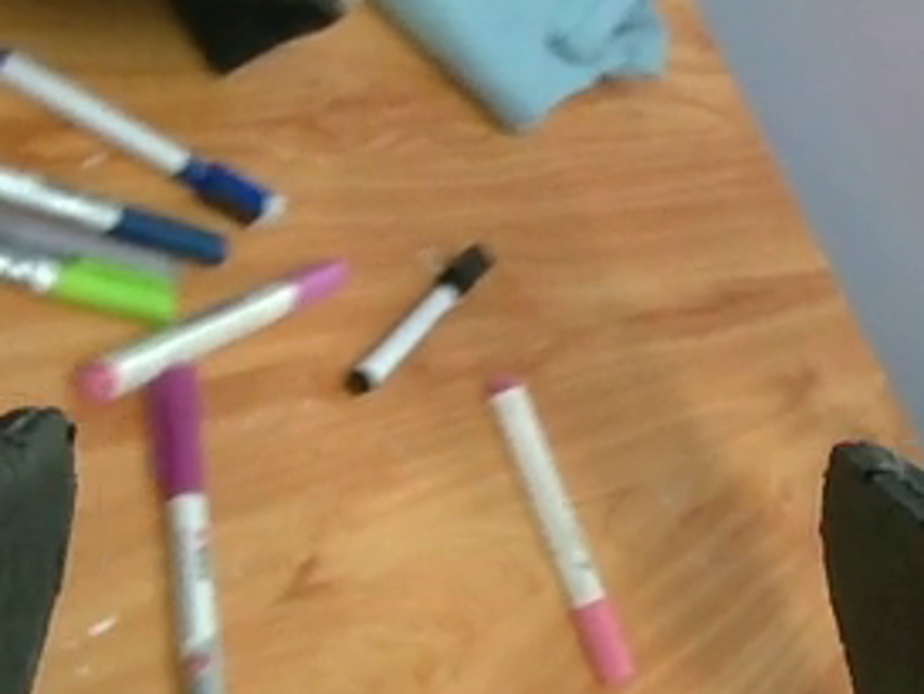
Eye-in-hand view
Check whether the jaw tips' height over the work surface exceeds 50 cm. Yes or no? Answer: No.
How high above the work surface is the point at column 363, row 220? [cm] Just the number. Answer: 0.0
